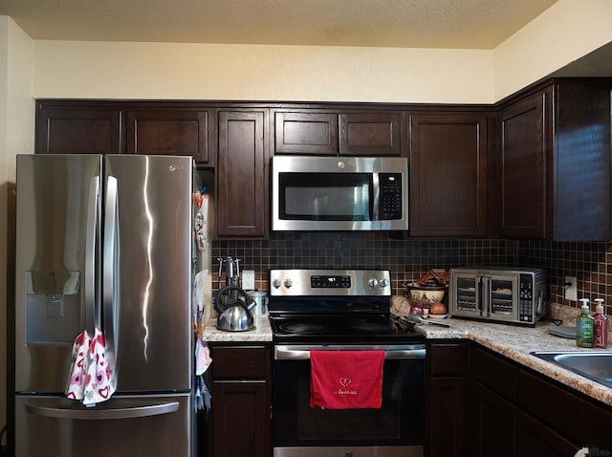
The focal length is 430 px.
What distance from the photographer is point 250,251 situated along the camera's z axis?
108 inches

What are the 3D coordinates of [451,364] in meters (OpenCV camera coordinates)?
(0.74, 0.69, 2.19)

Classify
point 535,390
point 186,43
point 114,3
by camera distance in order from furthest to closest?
point 186,43
point 114,3
point 535,390

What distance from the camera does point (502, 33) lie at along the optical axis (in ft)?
7.58

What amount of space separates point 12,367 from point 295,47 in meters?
2.24

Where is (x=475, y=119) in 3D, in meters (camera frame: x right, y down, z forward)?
(0.98, -0.63, 2.51)

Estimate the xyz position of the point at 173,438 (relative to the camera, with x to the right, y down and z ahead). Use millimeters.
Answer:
(-588, 932, 1928)

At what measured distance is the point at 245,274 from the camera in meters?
2.71

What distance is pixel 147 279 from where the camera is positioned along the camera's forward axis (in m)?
1.90

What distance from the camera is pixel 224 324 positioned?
86.7 inches

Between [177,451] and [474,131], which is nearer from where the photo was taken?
[177,451]

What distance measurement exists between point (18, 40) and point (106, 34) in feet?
1.40

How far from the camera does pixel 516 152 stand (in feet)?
7.57

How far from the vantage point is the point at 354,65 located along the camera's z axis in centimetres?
245

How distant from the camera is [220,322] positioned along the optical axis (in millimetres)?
2211

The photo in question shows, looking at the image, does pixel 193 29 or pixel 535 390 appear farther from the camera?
pixel 193 29

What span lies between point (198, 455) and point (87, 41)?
2.24 metres

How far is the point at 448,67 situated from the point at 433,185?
691mm

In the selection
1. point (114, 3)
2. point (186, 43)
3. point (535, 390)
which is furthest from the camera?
point (186, 43)

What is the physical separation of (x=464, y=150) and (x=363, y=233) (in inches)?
30.7

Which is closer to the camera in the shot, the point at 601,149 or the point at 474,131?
the point at 601,149

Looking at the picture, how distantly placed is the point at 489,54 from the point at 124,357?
2.50 metres

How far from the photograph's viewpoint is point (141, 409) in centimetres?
186
